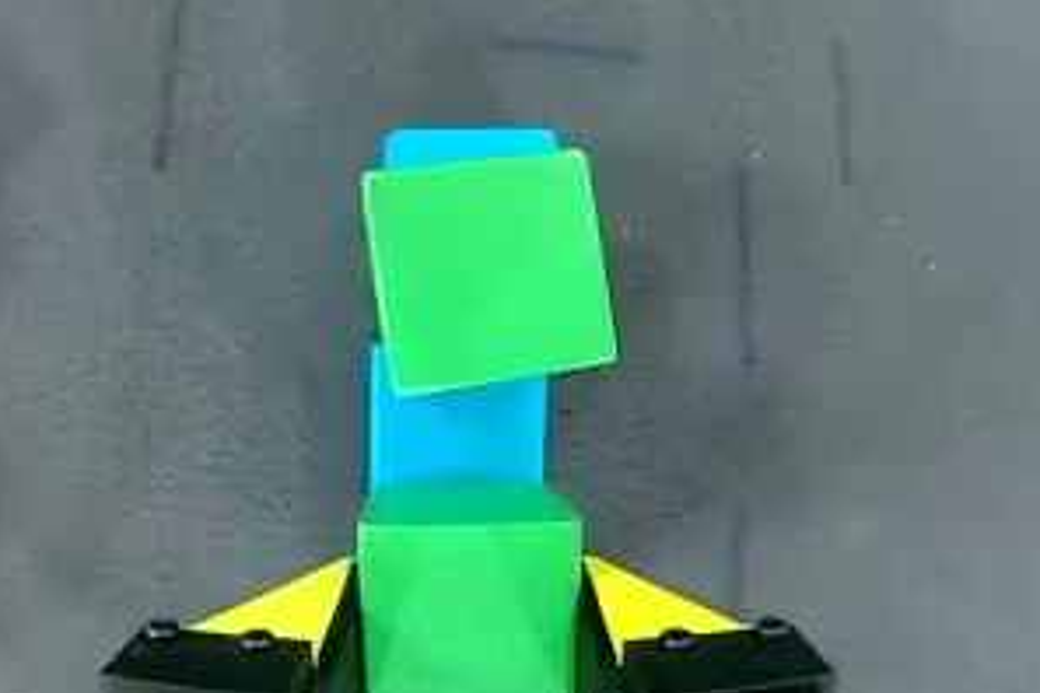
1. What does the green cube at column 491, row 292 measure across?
2.9cm
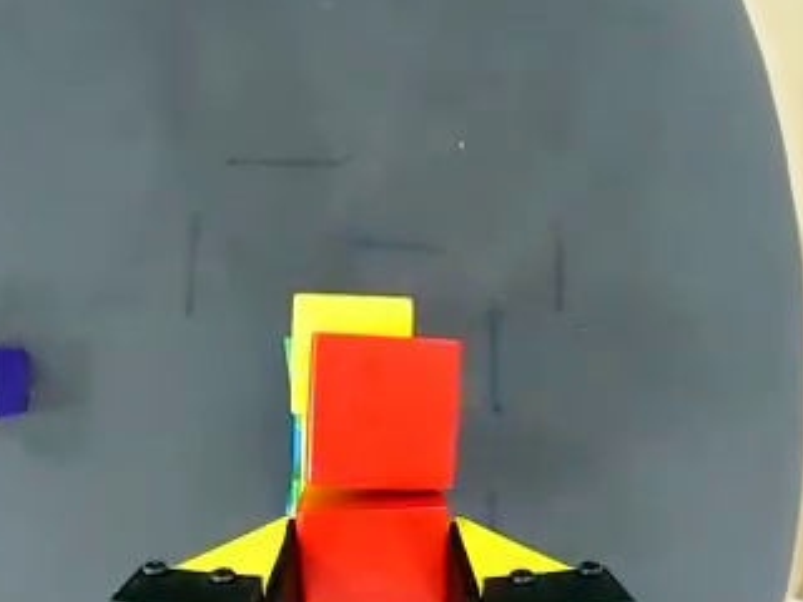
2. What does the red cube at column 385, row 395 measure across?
2.9cm
